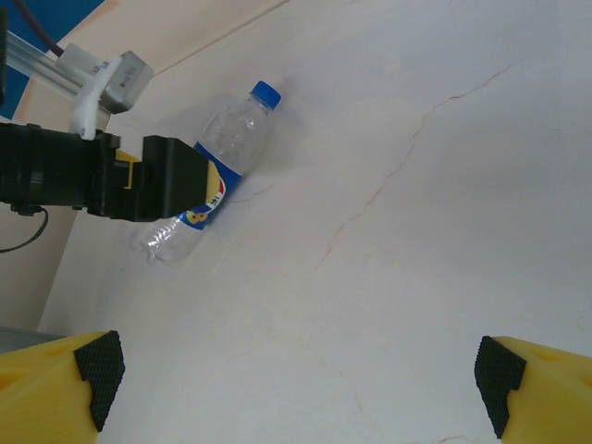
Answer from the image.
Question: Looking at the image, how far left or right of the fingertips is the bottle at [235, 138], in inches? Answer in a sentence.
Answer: The left-right offset of the bottle at [235, 138] with respect to the end effector is 2.8 inches to the left.

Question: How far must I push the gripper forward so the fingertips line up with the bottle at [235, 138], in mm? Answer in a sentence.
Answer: The gripper's remaining advance to be level with the bottle at [235, 138] is 342 millimetres.

